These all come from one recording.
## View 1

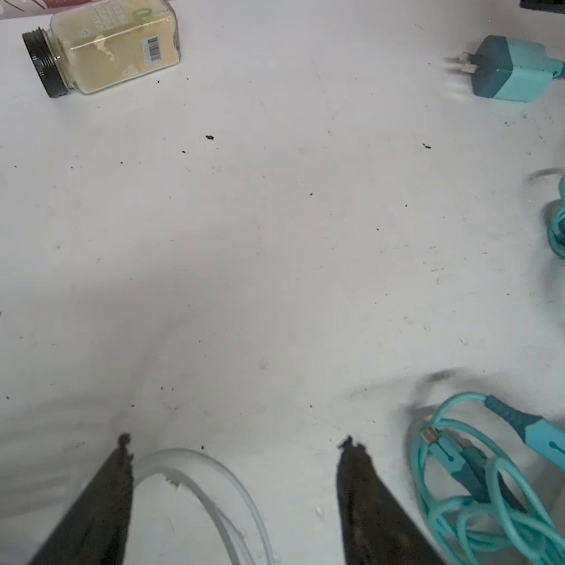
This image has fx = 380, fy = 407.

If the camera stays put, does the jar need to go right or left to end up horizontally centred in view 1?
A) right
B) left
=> A
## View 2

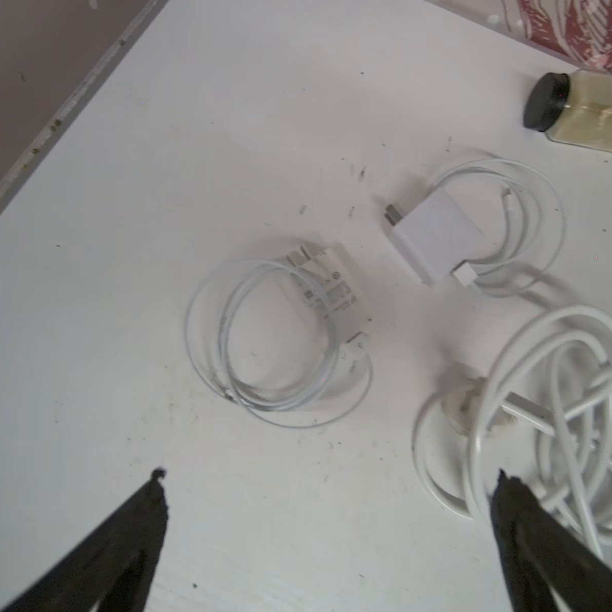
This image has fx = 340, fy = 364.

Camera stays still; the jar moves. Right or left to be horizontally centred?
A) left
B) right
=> A
